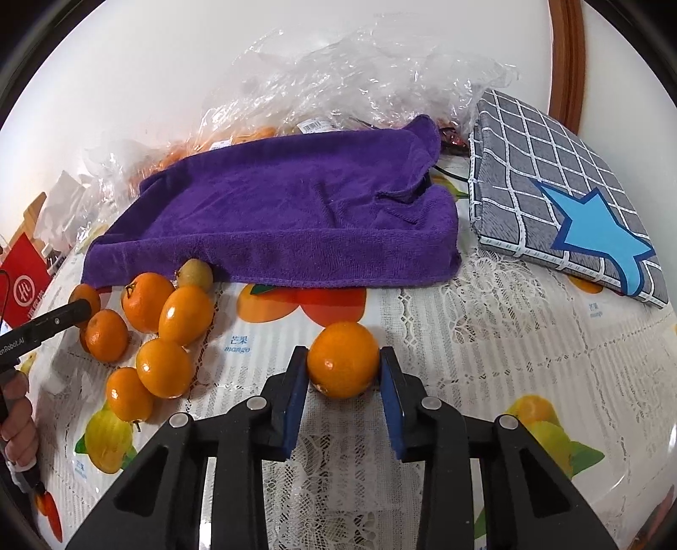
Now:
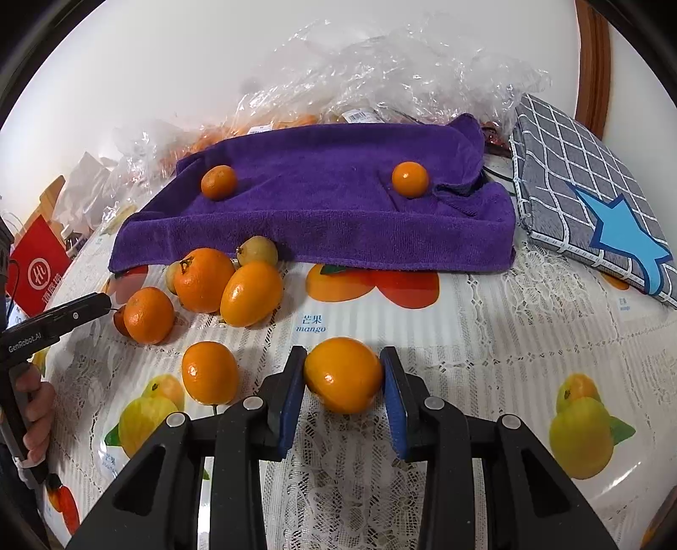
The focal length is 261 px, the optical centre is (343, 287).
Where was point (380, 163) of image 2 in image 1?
[329, 173]
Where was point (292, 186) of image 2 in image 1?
[240, 203]
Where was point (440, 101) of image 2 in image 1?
[398, 103]
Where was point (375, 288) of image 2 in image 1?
[299, 307]
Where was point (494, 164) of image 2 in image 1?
[454, 165]
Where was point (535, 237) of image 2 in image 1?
[485, 242]
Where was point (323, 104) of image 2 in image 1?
[282, 115]
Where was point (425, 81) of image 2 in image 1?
[382, 84]
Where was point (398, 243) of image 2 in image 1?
[319, 260]
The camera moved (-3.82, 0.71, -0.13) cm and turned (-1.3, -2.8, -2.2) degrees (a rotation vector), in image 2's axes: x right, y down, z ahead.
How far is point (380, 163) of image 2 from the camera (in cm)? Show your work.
Match in image 1: (329, 173)
Lens distortion: too large to triangulate
Depth ≈ 25.6 cm
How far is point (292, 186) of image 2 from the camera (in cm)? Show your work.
Match in image 1: (240, 203)
Lens distortion: too large to triangulate
Depth ≈ 24.5 cm
